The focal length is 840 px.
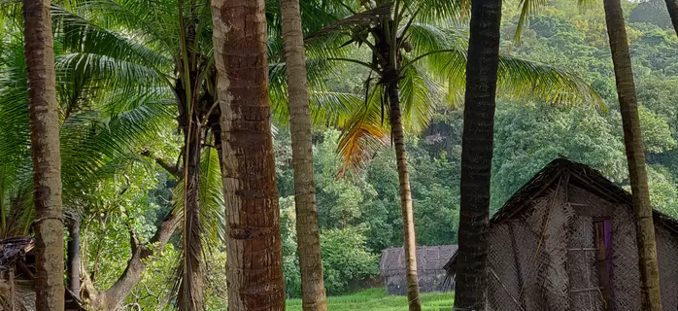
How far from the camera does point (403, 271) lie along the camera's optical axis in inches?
1582

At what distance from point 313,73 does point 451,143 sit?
29017 millimetres

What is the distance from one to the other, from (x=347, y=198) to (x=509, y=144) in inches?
333

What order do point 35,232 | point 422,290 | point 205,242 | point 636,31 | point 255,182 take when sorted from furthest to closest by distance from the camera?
point 636,31 > point 422,290 > point 205,242 > point 35,232 > point 255,182

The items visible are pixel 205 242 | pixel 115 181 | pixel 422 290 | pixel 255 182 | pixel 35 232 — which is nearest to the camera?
pixel 255 182

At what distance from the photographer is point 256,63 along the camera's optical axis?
15.8 feet

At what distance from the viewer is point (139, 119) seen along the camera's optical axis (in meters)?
15.5

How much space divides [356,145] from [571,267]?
20.8 feet

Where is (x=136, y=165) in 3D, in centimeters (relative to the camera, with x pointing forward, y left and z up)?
(1918, 433, -23)

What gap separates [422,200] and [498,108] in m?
6.14

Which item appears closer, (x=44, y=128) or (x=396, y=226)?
(x=44, y=128)

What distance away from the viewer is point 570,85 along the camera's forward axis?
54.6ft

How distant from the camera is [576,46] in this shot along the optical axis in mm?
43614

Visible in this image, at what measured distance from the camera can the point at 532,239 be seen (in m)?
14.1

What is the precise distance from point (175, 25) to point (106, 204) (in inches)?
306

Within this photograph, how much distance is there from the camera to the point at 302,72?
9.09 meters

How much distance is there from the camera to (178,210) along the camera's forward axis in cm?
1505

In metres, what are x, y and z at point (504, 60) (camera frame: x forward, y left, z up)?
(16.00, -3.18, 1.83)

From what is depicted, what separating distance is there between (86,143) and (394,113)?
5.16 metres

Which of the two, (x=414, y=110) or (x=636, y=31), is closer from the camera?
(x=414, y=110)

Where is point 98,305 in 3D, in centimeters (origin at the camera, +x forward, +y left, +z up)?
(1843, 494, -313)

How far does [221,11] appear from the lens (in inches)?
189

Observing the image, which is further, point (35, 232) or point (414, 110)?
point (414, 110)
